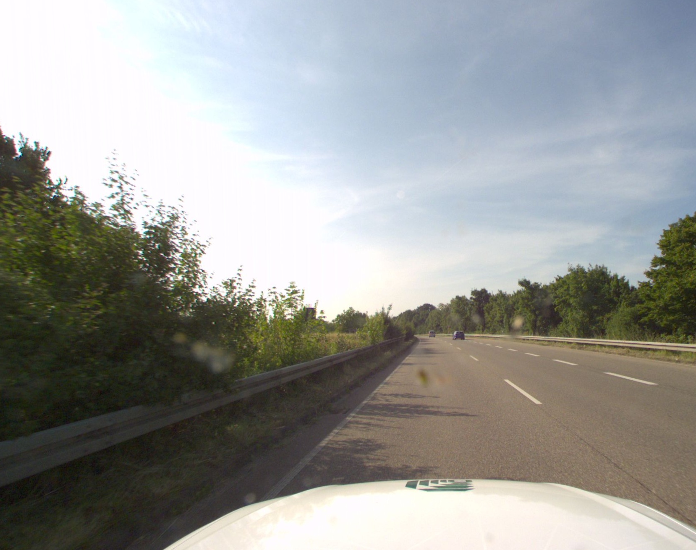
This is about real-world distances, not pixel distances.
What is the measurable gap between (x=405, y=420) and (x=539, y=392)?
4.11m

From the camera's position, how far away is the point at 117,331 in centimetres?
421

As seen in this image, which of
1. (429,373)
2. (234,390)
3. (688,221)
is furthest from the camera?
(688,221)

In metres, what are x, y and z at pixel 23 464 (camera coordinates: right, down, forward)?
(-2.23, 1.34, 3.27)

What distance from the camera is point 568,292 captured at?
108 ft

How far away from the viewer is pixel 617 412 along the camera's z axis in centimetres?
633

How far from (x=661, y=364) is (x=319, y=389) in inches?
554

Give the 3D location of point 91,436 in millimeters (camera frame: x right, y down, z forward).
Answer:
(-2135, 1390, 3889)

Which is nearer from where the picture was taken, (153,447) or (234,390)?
(153,447)

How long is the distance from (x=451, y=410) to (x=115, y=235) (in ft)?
18.9

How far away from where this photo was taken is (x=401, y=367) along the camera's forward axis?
17.1m

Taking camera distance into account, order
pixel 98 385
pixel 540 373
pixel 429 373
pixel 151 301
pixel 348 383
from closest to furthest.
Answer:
pixel 98 385 < pixel 151 301 < pixel 348 383 < pixel 540 373 < pixel 429 373

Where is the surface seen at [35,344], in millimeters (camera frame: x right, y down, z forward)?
(-2140, 514, 3363)

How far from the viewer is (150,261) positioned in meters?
5.19

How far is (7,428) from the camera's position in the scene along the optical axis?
10.8 ft

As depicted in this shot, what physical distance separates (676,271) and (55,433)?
99.8 ft

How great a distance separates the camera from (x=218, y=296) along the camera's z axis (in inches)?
226

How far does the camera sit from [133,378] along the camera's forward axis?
12.9 ft

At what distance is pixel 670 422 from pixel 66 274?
813cm

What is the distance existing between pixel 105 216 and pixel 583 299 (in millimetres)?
33799

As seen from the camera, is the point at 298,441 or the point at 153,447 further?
the point at 298,441

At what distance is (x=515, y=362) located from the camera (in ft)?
57.4

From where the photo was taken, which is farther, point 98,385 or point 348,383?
point 348,383
